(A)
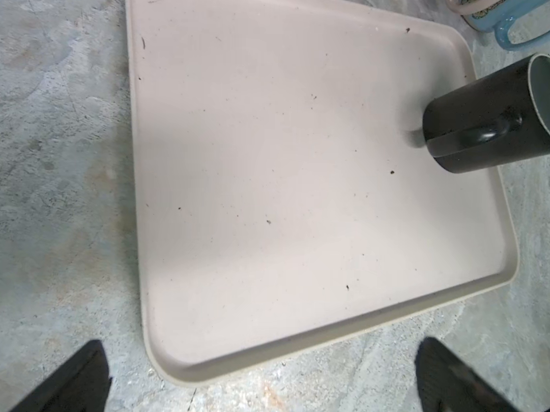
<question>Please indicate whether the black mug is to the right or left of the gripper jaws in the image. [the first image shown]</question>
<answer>right</answer>
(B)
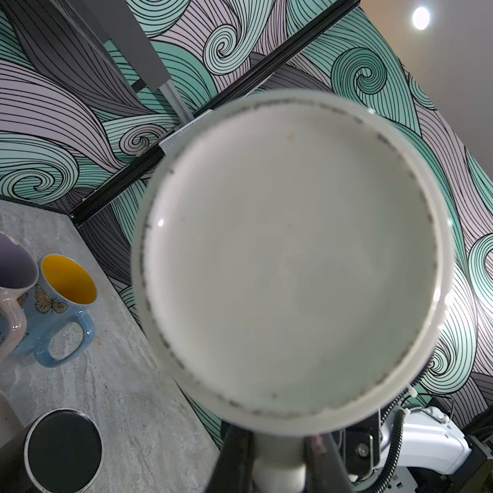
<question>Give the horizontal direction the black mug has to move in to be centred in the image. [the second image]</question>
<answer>right</answer>
